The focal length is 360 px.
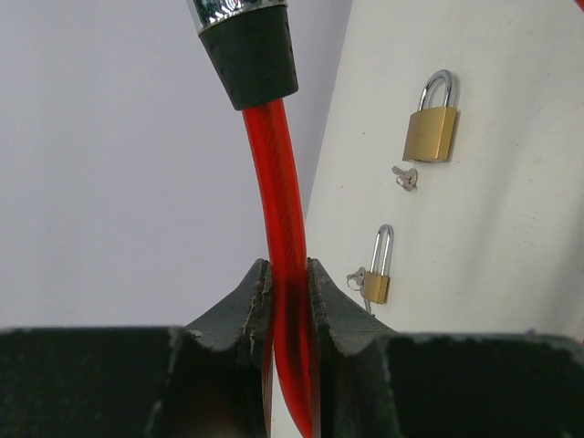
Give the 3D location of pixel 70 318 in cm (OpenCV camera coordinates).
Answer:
(-36.9, 16.0, 59.0)

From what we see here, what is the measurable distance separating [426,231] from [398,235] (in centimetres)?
4.0

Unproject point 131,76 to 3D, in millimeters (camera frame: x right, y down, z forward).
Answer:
(-230, -210, 508)

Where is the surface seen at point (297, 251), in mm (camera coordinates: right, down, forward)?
(1, 9, 116)

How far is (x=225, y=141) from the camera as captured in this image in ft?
1.842

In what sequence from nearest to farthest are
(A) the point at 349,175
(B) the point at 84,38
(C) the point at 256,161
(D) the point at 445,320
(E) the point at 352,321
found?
(E) the point at 352,321
(C) the point at 256,161
(D) the point at 445,320
(A) the point at 349,175
(B) the point at 84,38

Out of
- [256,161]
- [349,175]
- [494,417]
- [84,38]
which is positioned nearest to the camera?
[494,417]

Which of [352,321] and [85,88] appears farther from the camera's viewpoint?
[85,88]

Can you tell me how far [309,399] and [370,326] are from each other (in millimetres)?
62

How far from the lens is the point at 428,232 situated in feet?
0.927

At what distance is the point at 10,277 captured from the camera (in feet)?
1.808

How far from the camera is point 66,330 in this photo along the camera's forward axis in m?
0.035

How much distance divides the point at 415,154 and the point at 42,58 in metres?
0.507

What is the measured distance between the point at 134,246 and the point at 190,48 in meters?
0.317

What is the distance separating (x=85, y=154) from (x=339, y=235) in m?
0.390

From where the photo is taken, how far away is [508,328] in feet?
0.663

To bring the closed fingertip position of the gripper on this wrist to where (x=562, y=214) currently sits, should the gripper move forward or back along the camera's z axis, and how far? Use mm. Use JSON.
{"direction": "forward", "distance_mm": 31}

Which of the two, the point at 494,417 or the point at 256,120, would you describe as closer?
the point at 494,417

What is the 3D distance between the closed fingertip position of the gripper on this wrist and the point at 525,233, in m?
0.141

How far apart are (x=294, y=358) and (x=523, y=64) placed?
21.9cm

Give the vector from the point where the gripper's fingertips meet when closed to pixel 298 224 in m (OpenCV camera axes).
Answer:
(0.002, -0.017, -0.035)

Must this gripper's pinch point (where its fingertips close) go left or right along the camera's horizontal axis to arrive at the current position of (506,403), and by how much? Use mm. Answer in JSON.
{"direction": "right", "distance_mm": 18}

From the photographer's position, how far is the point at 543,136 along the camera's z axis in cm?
19.6

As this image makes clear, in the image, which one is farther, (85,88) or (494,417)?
(85,88)

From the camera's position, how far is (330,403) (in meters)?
0.062

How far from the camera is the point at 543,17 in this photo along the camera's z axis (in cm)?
20.5

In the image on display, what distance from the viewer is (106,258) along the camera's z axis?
1.883ft
